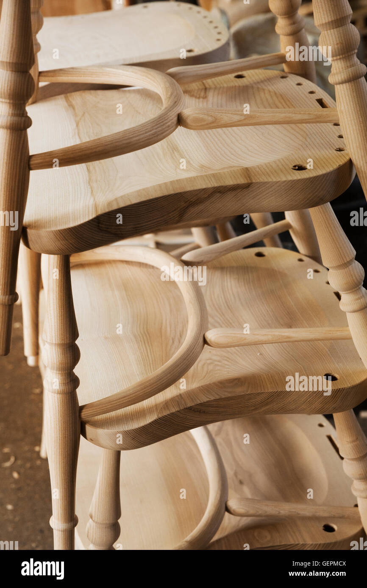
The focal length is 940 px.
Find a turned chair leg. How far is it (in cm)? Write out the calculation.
Position in the image: (61, 399)
Edge pixels: (59, 255), (63, 547)
Size in the image = √((63 - 59)² + (547 - 255)²) = 292 px
True size ≈ 38.4 cm
Depth = focal length · true size / size in the image = 940 · 38.4 / 292 = 123.6 cm
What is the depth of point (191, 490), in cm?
170.7
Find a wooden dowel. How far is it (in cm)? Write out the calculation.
Position in the image: (253, 117)
Edge pixels: (178, 119), (337, 115)
Size in the image = √((337 - 178)² + (119 - 115)²) = 159 px
True size ≈ 19.6 cm
Depth = focal length · true size / size in the image = 940 · 19.6 / 159 = 115.9 cm
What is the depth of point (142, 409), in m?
1.26
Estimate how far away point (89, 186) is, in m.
1.17
